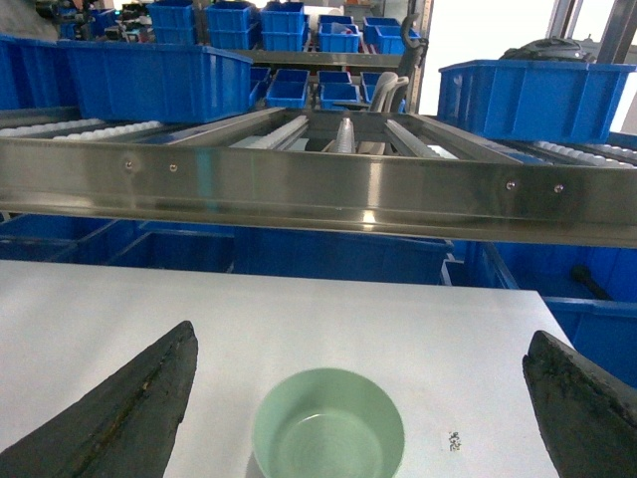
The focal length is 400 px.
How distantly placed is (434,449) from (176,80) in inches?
35.94

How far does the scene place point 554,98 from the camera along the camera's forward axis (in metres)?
0.892

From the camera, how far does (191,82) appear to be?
914mm

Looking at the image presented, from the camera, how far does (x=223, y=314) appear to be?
489 millimetres

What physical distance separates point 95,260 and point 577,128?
4.514 feet

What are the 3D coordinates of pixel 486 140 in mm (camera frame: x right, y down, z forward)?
(295, -198, 734)

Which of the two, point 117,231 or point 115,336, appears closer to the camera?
point 115,336

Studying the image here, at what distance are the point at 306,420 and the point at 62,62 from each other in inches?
42.58

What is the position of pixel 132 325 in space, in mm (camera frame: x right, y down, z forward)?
(-230, 92, 469)

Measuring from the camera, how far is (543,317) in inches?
20.11

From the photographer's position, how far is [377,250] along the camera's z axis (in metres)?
0.825

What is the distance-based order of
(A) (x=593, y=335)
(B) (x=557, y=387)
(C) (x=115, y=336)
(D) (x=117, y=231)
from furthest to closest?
(D) (x=117, y=231)
(A) (x=593, y=335)
(C) (x=115, y=336)
(B) (x=557, y=387)

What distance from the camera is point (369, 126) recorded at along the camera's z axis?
125.0 cm

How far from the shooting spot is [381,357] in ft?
1.428

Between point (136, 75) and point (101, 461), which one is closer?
point (101, 461)

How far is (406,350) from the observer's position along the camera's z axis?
1.464 ft

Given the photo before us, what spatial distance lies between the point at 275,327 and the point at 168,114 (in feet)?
2.325
